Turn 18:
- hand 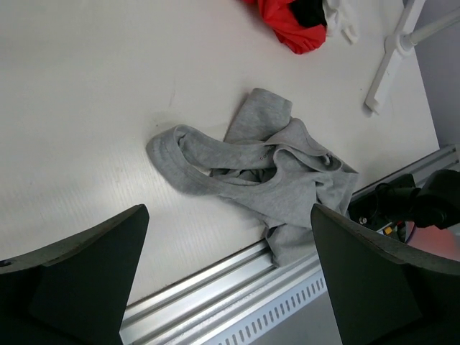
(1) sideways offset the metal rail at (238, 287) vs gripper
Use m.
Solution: 0.011 to the right
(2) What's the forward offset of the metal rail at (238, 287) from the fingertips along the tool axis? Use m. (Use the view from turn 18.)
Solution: 0.052
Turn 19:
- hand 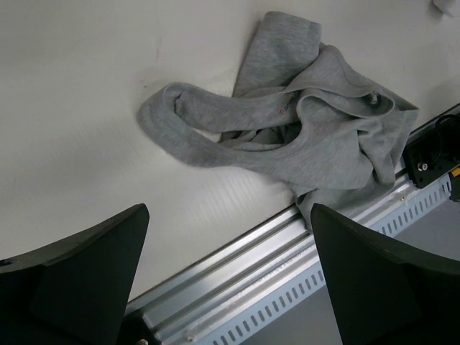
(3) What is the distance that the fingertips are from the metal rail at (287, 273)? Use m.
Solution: 0.261
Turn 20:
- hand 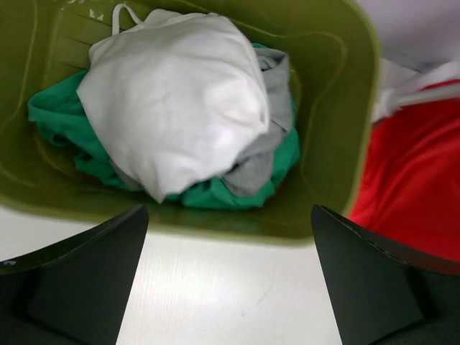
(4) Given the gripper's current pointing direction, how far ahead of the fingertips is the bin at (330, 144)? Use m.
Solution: 0.184
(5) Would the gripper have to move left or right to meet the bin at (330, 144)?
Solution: right
